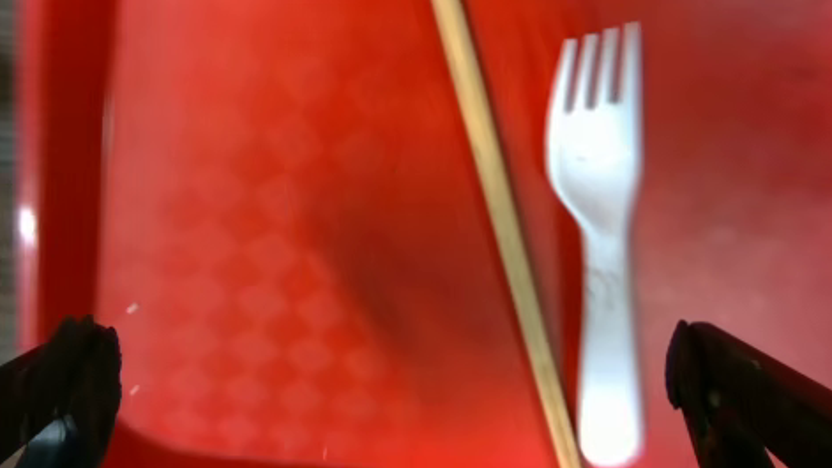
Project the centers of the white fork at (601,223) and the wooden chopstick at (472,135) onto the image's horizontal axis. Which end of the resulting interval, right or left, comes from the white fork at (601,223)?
right
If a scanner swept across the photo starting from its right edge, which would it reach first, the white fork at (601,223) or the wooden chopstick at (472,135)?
the white fork
